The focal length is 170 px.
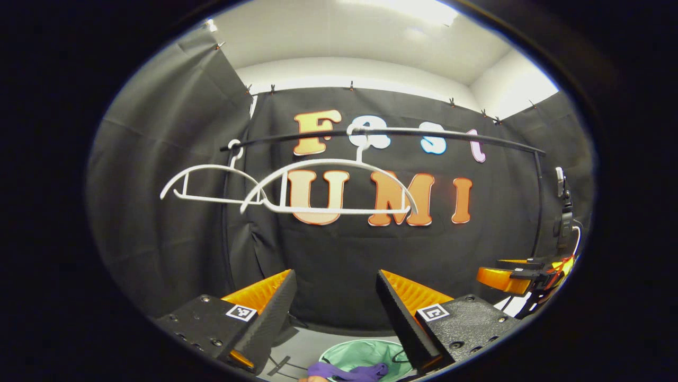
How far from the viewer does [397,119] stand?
925mm

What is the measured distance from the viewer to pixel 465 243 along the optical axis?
2.297ft

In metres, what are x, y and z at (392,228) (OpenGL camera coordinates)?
(0.287, -0.208, -0.849)

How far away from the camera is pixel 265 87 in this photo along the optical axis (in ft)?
3.330

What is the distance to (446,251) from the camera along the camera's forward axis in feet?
2.459

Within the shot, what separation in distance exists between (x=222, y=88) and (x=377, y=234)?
1.248 meters

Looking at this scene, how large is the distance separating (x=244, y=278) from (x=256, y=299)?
0.871 m

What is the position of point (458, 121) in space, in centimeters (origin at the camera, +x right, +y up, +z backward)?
(87.6, 59.5, -89.5)

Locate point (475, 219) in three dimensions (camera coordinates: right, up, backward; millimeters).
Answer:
(759, -160, -701)

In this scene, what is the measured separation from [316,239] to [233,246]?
45.5 cm

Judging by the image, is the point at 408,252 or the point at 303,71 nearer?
the point at 408,252

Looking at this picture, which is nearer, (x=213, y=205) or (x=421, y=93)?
(x=213, y=205)

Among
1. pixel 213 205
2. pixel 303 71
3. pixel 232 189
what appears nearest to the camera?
pixel 213 205

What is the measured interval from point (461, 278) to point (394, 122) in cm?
112.7

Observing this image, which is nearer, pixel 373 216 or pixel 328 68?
pixel 373 216

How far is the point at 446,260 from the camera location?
734 mm

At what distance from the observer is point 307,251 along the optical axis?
867 millimetres

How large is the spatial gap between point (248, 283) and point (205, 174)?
26.33 inches

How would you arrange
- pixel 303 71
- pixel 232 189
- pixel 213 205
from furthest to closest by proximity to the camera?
1. pixel 303 71
2. pixel 232 189
3. pixel 213 205

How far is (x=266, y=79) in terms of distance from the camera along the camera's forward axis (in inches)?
40.15

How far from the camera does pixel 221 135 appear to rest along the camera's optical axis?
0.684 metres

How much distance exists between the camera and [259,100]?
1003 millimetres

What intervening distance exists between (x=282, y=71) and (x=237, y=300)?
1.685 meters
